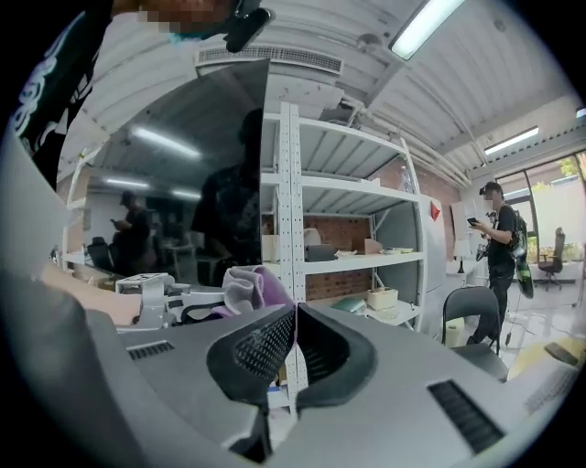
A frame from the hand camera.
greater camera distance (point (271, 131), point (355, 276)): point (355, 276)
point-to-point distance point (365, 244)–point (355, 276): 65 centimeters
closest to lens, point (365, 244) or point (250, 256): point (250, 256)
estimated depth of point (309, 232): 114 centimeters
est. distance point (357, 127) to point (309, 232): 157 centimeters
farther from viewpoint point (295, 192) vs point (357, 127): point (357, 127)
